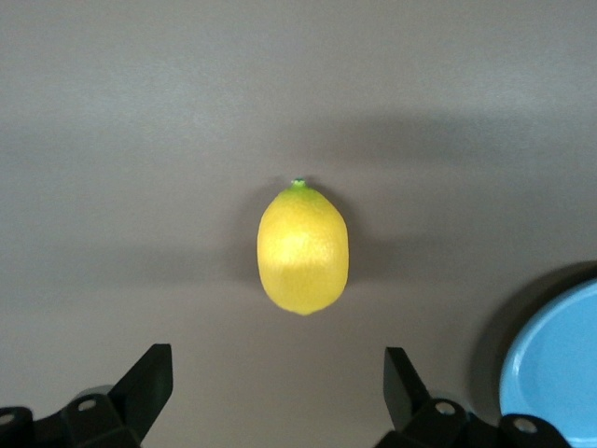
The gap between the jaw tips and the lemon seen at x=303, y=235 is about 81 mm.
